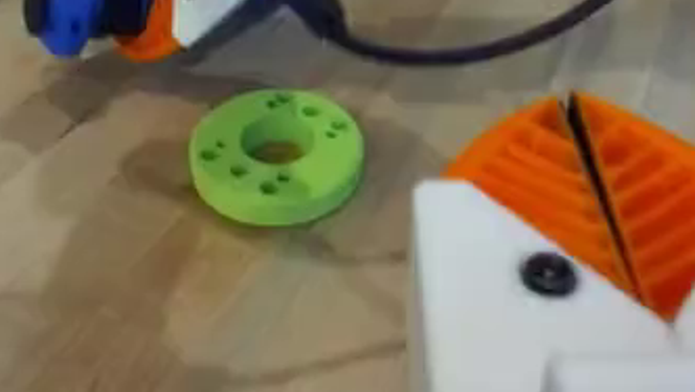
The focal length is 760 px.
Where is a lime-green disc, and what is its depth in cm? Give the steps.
Position in the image: (275, 143)
Edge pixels: (189, 158), (363, 158)
Size in the image = 363 - 189 = 174 px
Physical size: about 8.6 cm
Depth = focal length * physical size / size in the image = 760 * 8.6 / 174 = 37.6 cm
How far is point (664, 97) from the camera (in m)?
0.474
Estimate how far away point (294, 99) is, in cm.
41.7
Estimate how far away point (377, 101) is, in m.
0.453
